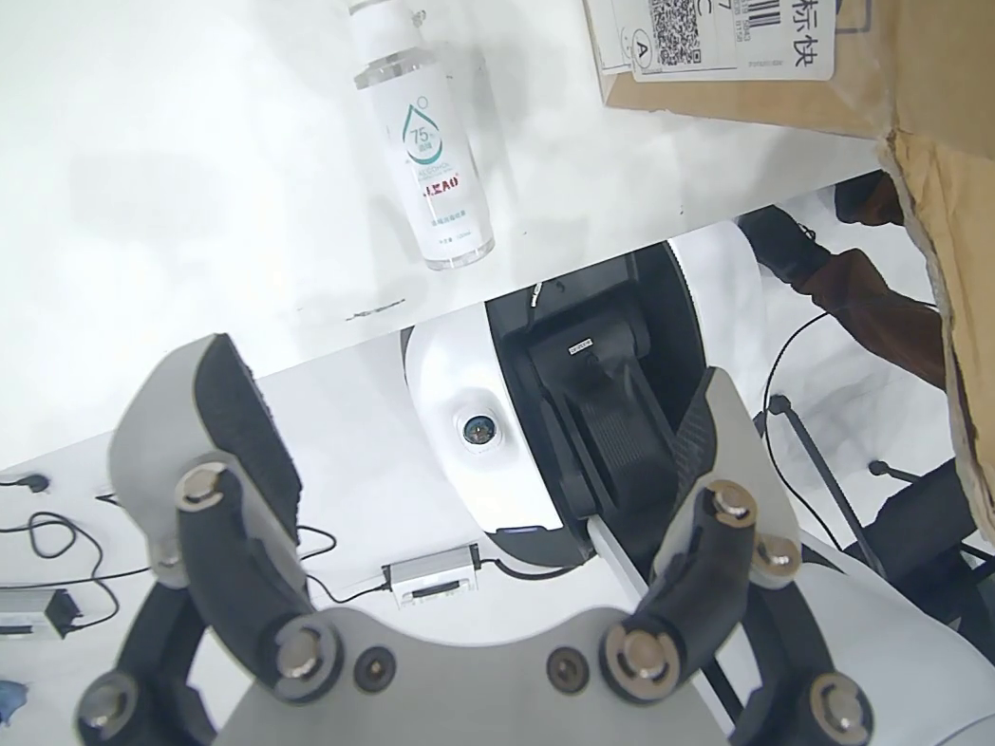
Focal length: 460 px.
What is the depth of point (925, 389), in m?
1.48
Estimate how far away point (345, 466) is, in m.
1.11
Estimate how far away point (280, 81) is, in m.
0.20
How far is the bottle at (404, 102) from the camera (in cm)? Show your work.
Physical size ≈ 3.5 cm
Opposite edges: (373, 114), (448, 85)
Size in pixels = √((448 − 373)² + (114 − 85)²) = 80 px
Depth = focal length × physical size ÷ size in pixels = 460 × 3.5 ÷ 80 = 20.1 cm
